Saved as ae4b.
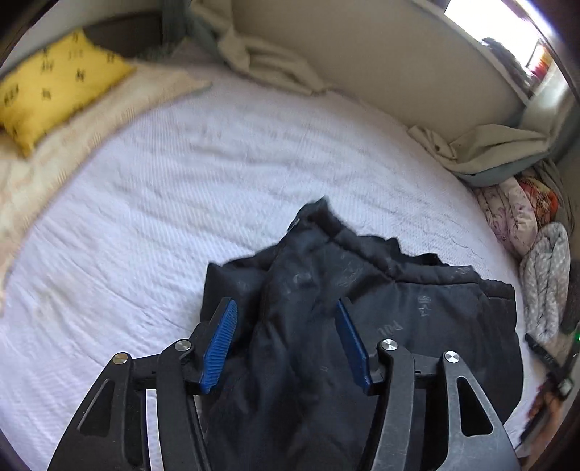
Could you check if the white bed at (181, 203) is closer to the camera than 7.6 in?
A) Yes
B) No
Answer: B
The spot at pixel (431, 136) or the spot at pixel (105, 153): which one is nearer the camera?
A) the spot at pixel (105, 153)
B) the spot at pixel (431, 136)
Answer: A
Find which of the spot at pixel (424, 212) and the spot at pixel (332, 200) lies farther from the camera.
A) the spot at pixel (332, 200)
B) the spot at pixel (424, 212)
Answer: B
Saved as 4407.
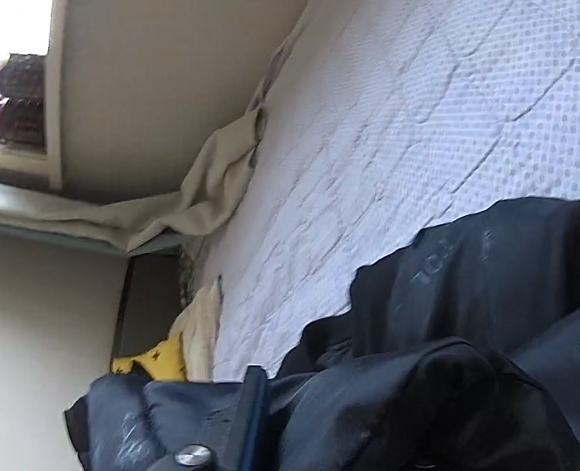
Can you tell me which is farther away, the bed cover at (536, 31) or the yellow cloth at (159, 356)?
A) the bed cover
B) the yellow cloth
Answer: B
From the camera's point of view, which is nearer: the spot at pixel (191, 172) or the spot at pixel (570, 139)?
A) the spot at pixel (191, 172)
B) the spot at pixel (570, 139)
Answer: B
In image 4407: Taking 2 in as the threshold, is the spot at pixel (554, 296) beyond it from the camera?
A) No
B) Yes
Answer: B
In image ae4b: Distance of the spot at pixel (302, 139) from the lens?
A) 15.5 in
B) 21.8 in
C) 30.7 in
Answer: A
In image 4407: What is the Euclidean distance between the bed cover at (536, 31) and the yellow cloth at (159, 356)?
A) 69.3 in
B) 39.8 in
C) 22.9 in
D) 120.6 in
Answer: B
